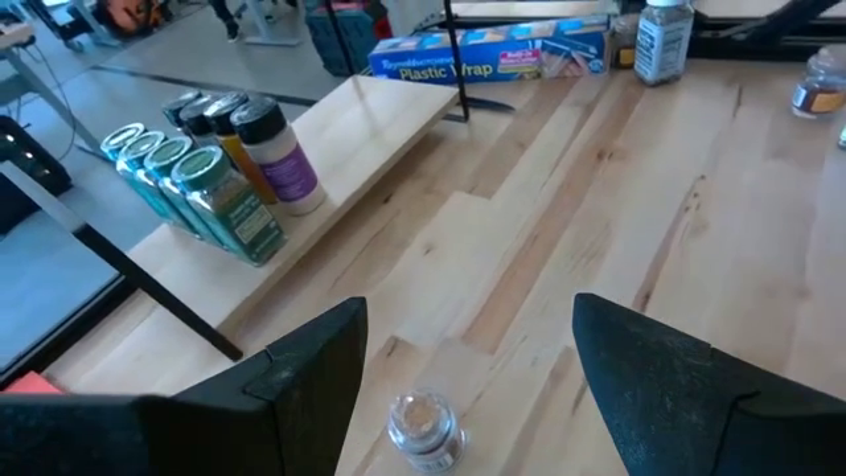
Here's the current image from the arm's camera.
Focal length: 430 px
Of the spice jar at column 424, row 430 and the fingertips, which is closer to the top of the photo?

the fingertips

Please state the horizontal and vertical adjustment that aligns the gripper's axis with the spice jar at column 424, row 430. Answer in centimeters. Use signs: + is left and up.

(1.1, -13.5)

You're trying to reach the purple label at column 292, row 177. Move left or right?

left

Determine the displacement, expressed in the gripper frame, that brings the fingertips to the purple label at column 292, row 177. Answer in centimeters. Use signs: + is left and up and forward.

(13.9, -2.7, 30.9)

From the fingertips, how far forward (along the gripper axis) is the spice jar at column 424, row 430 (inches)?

4.0

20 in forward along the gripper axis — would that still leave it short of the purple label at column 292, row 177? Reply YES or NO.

NO

